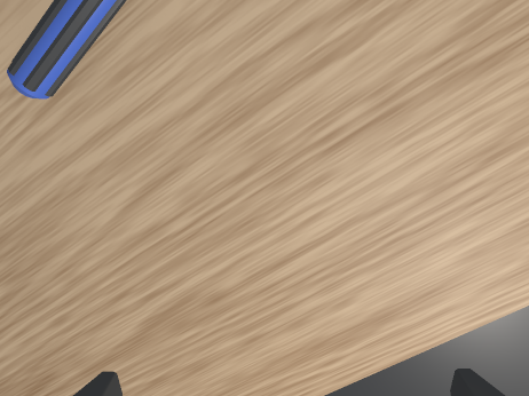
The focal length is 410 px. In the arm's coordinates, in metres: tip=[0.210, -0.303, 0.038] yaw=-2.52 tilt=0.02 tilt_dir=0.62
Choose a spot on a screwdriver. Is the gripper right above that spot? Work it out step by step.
Screwdriver: pixel (80, 14)
Where the gripper would land: (286, 260)
Error right in the picture ≈ -0.065 m
Error up in the picture ≈ 0.105 m
Picture right, in the arm's axes = (cos(yaw), sin(yaw)) = (cos(-2.52), sin(-2.52)) = (-0.813, -0.582)
Picture up, in the arm's axes = (-sin(yaw), cos(yaw)) = (0.582, -0.813)
Move = error right × picture right + error up × picture up = -0.065 × (-0.813, -0.582) + 0.105 × (0.582, -0.813) = (0.114, -0.048) m
New position = tip + move = (0.210, -0.303) + (0.114, -0.048) = (0.324, -0.351) m
Length of the move = √(0.114² + (-0.048)²) = 0.124 m
Lined up (within 0.02 m)? 0.124 ≥ 0.02, so no
